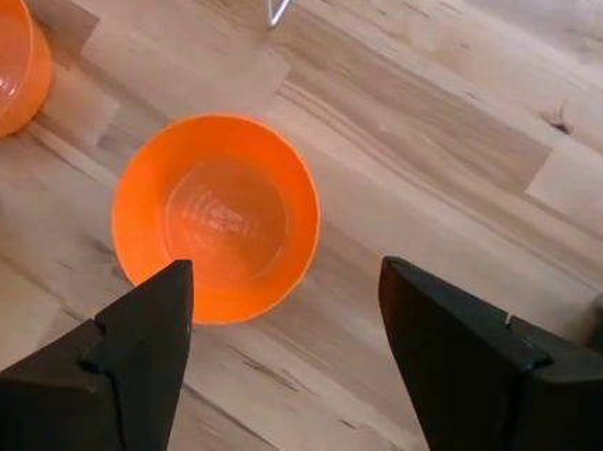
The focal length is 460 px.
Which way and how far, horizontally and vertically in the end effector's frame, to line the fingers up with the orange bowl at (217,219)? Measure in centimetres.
The gripper should go 3.3 cm left and 6.3 cm down.

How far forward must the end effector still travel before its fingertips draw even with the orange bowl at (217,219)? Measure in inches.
Around 7.2 in forward.

